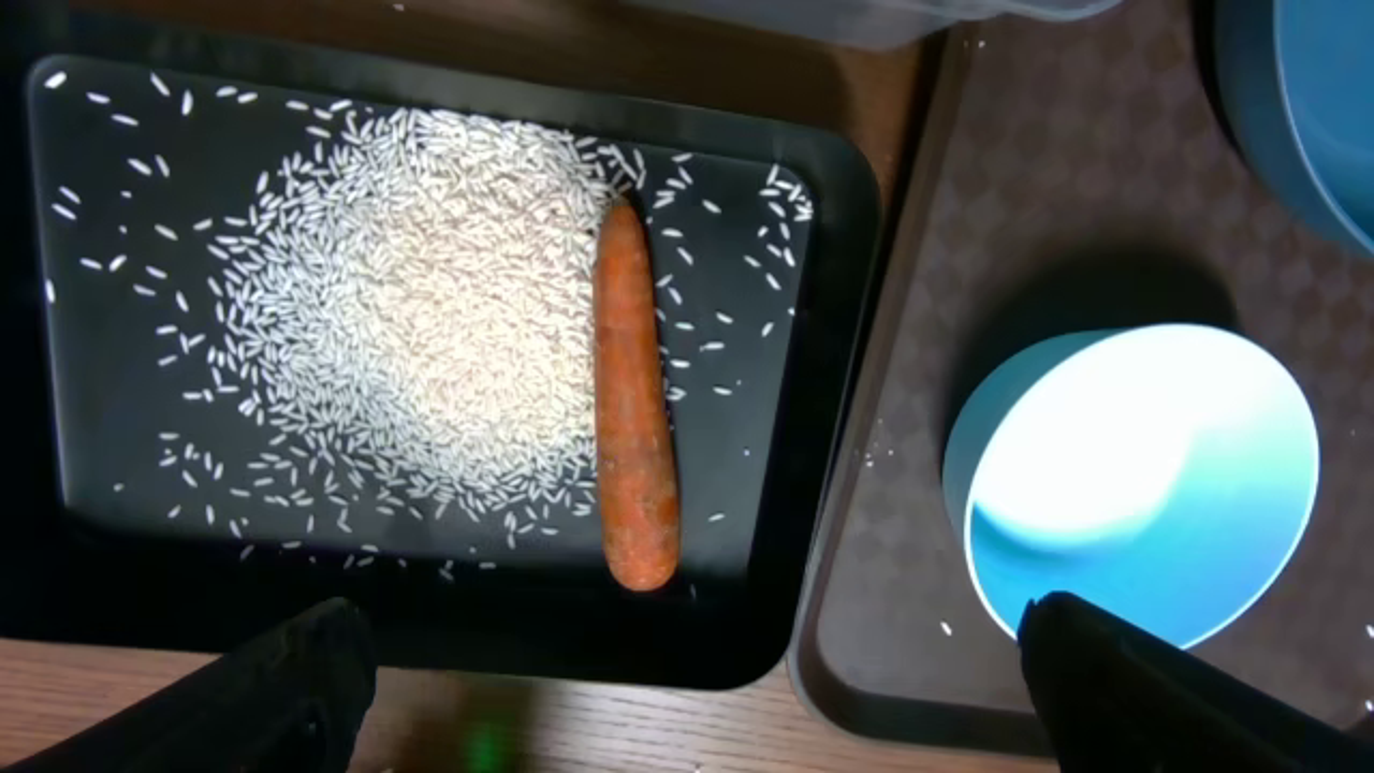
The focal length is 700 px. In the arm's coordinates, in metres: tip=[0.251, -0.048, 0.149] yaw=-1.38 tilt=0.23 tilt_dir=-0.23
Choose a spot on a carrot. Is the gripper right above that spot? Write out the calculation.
Carrot: at (636, 473)
Where the gripper would land: (650, 389)
Offset right in the picture ≈ -0.004 m
Offset up in the picture ≈ -0.028 m
Picture right, in the arm's axes = (cos(yaw), sin(yaw)) = (cos(-1.38), sin(-1.38)) = (0.190, -0.982)
Picture up, in the arm's axes = (-sin(yaw), cos(yaw)) = (0.982, 0.190)
Move = offset right × picture right + offset up × picture up = -0.004 × (0.190, -0.982) + (-0.028) × (0.982, 0.190) = (-0.028, -0.001) m
Goal = tip + move = (0.251, -0.048) + (-0.028, -0.001) = (0.223, -0.049) m
Distance to move = √((-0.028)² + (-0.001)²) = 0.028 m
Lined up (within 0.02 m)? 0.028 ≥ 0.02, so no
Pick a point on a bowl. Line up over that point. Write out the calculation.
Bowl: at (1132, 447)
Where the gripper would land: (650, 389)
Offset right in the picture ≈ 0.185 m
Offset up in the picture ≈ -0.030 m
Picture right, in the arm's axes = (cos(yaw), sin(yaw)) = (cos(-1.38), sin(-1.38)) = (0.190, -0.982)
Picture up, in the arm's axes = (-sin(yaw), cos(yaw)) = (0.982, 0.190)
Move = offset right × picture right + offset up × picture up = 0.185 × (0.190, -0.982) + (-0.030) × (0.982, 0.190) = (0.006, -0.187) m
Goal = tip + move = (0.251, -0.048) + (0.006, -0.187) = (0.257, -0.235) m
Distance to move = √(0.006² + (-0.187)²) = 0.187 m
Lined up to begin with (within 0.02 m)? 0.187 ≥ 0.02, so no
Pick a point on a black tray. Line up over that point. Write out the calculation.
Black tray: at (112, 580)
Where the gripper would land: (650, 389)
Offset right in the picture ≈ -0.189 m
Offset up in the picture ≈ -0.071 m
Picture right, in the arm's axes = (cos(yaw), sin(yaw)) = (cos(-1.38), sin(-1.38)) = (0.190, -0.982)
Picture up, in the arm's axes = (-sin(yaw), cos(yaw)) = (0.982, 0.190)
Move = offset right × picture right + offset up × picture up = -0.189 × (0.190, -0.982) + (-0.071) × (0.982, 0.190) = (-0.106, 0.172) m
Goal = tip + move = (0.251, -0.048) + (-0.106, 0.172) = (0.145, 0.124) m
Distance to move = √((-0.106)² + 0.172²) = 0.202 m
Lined up to begin with (within 0.02 m)? 0.202 ≥ 0.02, so no
